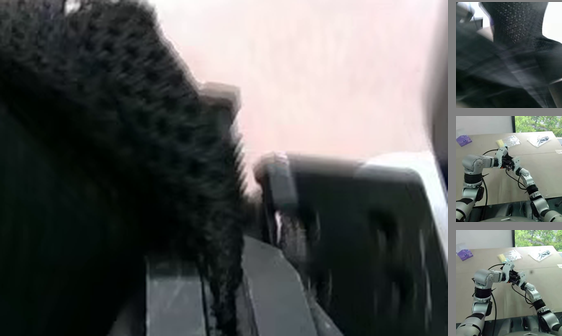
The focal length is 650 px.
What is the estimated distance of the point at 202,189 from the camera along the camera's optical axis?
0.262ft

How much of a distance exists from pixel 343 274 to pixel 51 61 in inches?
2.18

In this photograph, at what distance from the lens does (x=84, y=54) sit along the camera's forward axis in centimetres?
8.5

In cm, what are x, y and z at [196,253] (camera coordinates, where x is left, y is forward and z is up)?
(0.3, 7.7, -1.0)

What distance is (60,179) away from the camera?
0.077 m

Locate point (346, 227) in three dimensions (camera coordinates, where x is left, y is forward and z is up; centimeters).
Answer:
(-2.0, 11.0, -1.0)

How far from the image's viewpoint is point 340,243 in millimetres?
107

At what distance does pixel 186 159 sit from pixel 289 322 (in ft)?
0.078

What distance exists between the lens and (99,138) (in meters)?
0.080

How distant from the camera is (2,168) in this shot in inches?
2.78

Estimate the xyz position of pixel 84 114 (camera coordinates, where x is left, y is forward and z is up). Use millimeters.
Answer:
(17, 79, 7)

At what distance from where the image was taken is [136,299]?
72 mm

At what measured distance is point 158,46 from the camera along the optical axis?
3.55 inches

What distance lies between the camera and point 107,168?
0.081 metres
